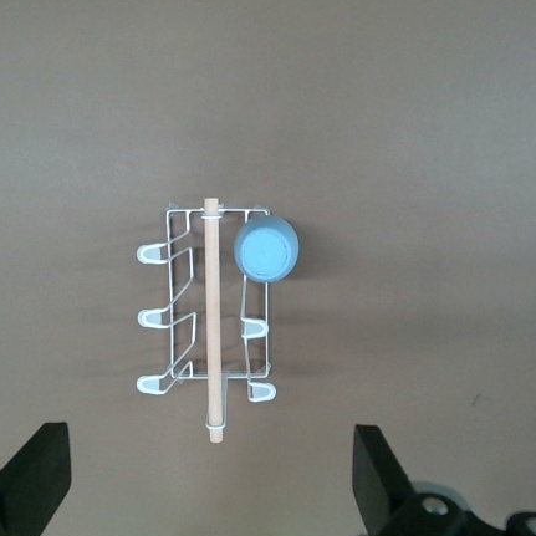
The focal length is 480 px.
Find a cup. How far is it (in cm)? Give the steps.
Location: (268, 246)
Edges: (266, 214), (266, 284)
Apparent size = 284 - 214 = 70 px
Real size: about 7.4 cm
Distance = focal length * real size / apparent size = 480 * 7.4 / 70 = 50.7 cm
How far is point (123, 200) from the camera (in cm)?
63.8
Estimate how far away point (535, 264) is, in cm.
65.2
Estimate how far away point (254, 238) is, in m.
0.484
